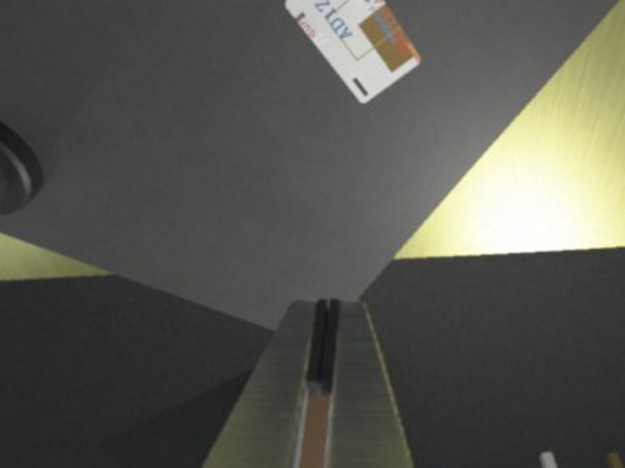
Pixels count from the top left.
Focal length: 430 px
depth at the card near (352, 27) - 11.6 inches
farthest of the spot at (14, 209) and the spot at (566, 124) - the spot at (14, 209)
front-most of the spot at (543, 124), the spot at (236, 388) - the spot at (543, 124)
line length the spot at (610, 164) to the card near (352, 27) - 9.6 inches
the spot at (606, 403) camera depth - 76.7 inches
